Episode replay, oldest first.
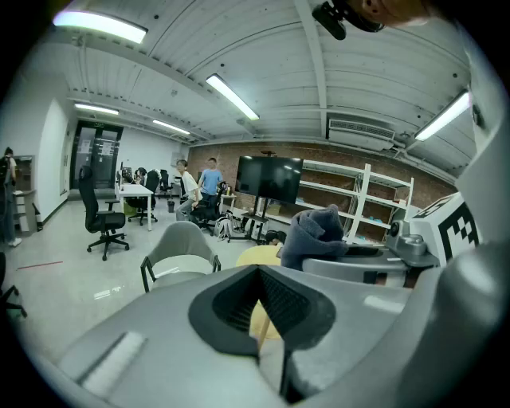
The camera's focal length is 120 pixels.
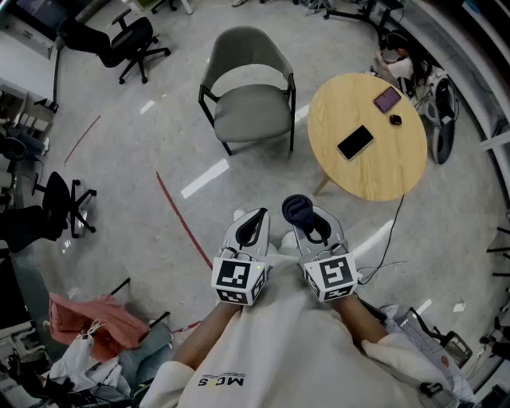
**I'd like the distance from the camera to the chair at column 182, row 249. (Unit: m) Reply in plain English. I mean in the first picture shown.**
The camera is 0.80 m from the chair at column 182, row 249.

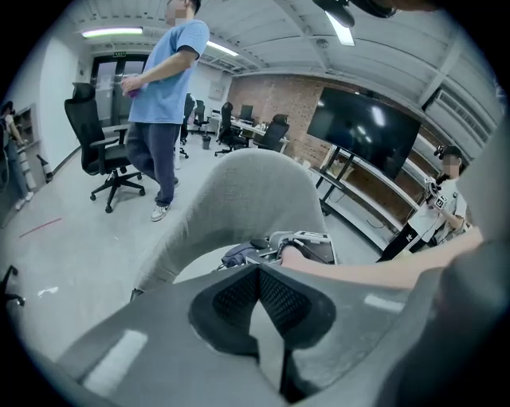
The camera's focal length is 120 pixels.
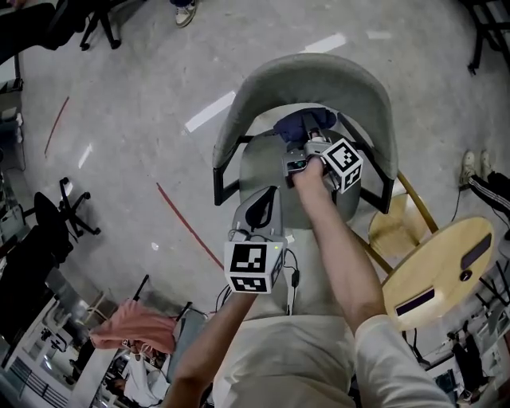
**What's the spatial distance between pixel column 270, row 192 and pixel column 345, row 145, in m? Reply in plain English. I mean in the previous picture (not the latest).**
Somewhere around 1.41 m.

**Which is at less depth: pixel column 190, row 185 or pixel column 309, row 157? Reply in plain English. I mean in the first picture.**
That would be pixel column 190, row 185.

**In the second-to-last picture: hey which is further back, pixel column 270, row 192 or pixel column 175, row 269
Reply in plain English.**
Pixel column 270, row 192 is farther.

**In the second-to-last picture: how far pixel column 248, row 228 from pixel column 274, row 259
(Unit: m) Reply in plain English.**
My estimate is 0.16 m.

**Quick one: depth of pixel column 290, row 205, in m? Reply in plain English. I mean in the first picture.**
Close to 2.71 m.

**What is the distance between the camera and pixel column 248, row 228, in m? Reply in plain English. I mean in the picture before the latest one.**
The depth is 0.32 m.

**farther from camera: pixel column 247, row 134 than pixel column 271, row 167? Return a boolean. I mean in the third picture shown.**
True

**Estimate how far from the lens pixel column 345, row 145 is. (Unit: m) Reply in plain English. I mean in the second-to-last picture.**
The camera is 1.09 m from pixel column 345, row 145.

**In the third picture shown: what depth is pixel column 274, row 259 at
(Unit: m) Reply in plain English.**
It's about 0.17 m away.

